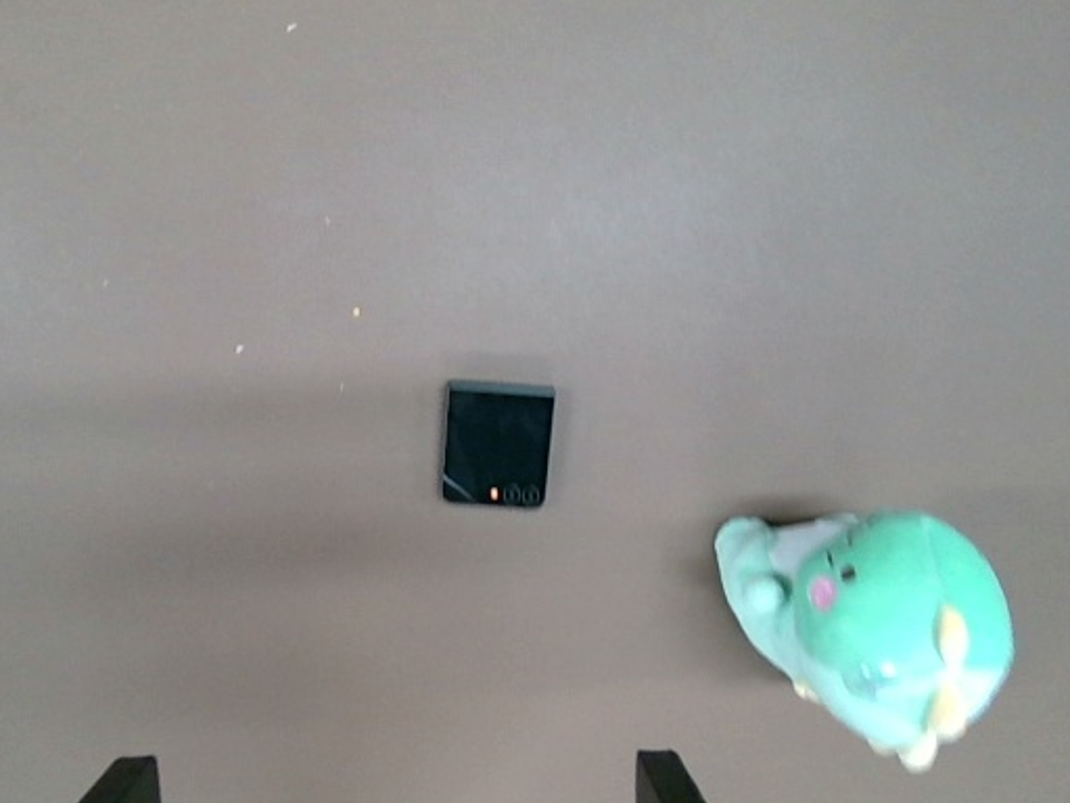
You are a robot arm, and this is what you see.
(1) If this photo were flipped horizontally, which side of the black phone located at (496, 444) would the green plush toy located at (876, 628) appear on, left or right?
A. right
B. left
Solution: B
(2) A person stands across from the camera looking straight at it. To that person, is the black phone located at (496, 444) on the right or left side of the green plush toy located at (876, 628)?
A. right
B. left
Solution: A
